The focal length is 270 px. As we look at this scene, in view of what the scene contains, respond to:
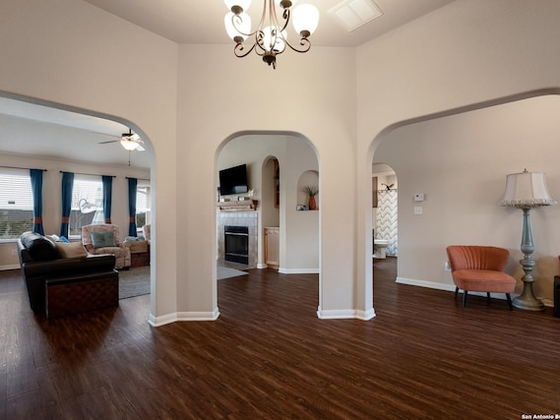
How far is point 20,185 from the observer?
691cm

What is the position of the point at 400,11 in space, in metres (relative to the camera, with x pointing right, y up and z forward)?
(1.22, 2.01, 2.65)

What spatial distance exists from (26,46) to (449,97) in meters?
3.78

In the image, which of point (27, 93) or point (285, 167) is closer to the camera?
point (27, 93)

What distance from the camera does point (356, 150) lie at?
3.24 meters

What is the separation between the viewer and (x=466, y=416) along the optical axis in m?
1.61

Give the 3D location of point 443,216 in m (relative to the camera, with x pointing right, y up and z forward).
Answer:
(2.79, -0.12, 4.43)

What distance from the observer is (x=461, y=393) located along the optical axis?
1814 millimetres

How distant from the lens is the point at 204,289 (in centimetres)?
322

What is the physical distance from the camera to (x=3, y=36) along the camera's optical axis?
2235 millimetres

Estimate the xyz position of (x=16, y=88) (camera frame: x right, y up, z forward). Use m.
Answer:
(-2.13, 0.99, 2.27)

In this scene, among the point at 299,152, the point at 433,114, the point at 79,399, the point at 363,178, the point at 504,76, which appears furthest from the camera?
the point at 299,152

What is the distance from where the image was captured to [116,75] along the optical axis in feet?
9.31

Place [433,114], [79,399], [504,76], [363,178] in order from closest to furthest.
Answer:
1. [79,399]
2. [504,76]
3. [433,114]
4. [363,178]

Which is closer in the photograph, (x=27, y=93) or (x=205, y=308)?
(x=27, y=93)

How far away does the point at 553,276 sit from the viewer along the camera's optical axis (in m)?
3.47

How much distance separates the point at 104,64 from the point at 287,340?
3315mm

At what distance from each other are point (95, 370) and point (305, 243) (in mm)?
4195

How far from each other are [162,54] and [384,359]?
3.93m

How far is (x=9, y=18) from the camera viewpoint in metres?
2.27

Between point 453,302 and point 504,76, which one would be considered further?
point 453,302

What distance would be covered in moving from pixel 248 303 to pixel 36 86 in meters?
3.21

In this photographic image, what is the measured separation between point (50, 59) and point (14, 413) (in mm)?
2721
